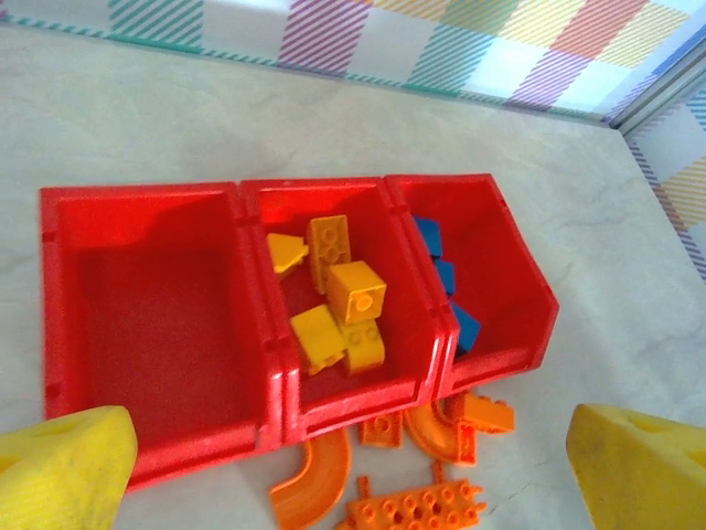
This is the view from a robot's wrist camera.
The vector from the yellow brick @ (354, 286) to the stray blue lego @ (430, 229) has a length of 12.2cm.
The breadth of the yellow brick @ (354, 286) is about 4.6cm.
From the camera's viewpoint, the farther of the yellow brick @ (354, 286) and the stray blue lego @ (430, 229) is the stray blue lego.
